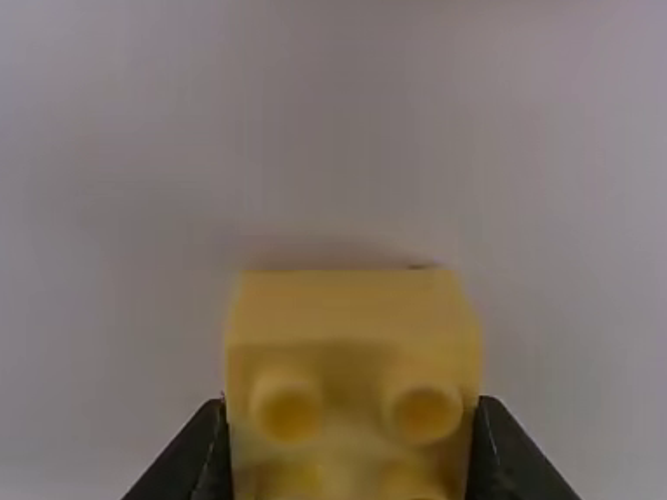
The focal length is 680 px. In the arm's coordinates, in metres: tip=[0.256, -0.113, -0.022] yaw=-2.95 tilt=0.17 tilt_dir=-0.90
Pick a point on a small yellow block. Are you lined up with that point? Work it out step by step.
Small yellow block: at (352, 316)
Where the gripper would land: (340, 439)
Gap right in the picture ≈ 0.002 m
Gap up in the picture ≈ 0.021 m
Picture right, in the arm's axes = (cos(yaw), sin(yaw)) = (cos(-2.95), sin(-2.95)) = (-0.982, -0.190)
Picture up, in the arm's axes = (-sin(yaw), cos(yaw)) = (0.190, -0.982)
Move = gap right × picture right + gap up × picture up = 0.002 × (-0.982, -0.190) + 0.021 × (0.190, -0.982) = (0.002, -0.021) m
Goal = tip + move = (0.256, -0.113) + (0.002, -0.021) = (0.258, -0.134) m
Distance to move = √(0.002² + (-0.021)²) = 0.021 m
Lined up (within 0.02 m)? 0.021 ≥ 0.02, so no
